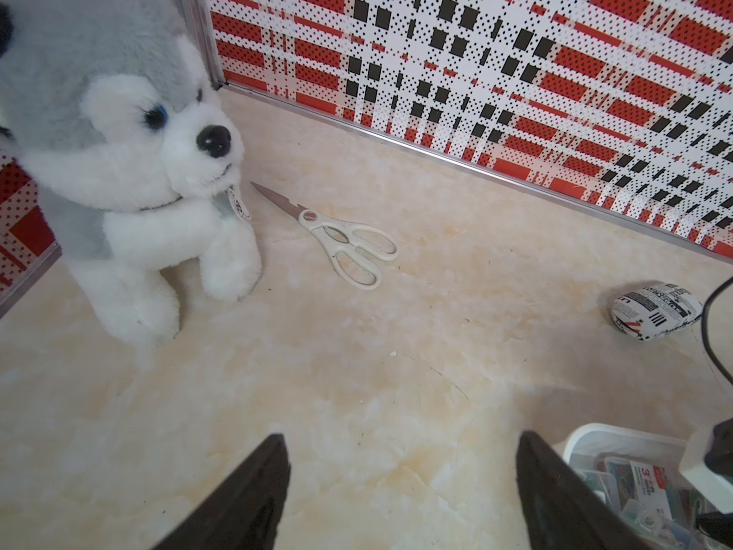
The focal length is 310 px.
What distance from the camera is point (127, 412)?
266mm

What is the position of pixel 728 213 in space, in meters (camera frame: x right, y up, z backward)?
(0.670, 0.107, -0.503)

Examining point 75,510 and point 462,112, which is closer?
point 75,510

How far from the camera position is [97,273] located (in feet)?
0.790

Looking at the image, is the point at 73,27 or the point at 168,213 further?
the point at 168,213

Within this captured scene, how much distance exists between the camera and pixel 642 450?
270 mm

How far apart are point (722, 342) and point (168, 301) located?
702mm

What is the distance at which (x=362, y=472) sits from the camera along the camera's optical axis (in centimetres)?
26.5

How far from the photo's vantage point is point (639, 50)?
0.371m

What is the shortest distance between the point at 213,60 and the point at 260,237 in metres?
0.324

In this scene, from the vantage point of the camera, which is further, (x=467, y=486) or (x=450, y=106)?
(x=450, y=106)

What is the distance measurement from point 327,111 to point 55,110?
0.435 meters

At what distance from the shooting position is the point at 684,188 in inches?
19.52

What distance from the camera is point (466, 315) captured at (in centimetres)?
35.8

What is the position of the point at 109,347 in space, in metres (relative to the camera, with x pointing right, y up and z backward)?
(-0.211, -0.056, -0.287)

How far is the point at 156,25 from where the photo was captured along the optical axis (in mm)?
170

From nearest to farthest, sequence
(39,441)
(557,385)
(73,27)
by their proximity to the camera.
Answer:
(73,27), (39,441), (557,385)

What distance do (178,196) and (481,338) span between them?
30.6 cm

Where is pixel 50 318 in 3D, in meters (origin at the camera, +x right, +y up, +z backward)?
(-0.259, -0.033, -0.292)

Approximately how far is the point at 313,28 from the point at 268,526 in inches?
20.96

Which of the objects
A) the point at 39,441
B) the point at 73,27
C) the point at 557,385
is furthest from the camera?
the point at 557,385

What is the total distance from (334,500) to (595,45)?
572mm

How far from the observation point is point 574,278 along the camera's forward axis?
41.8 cm
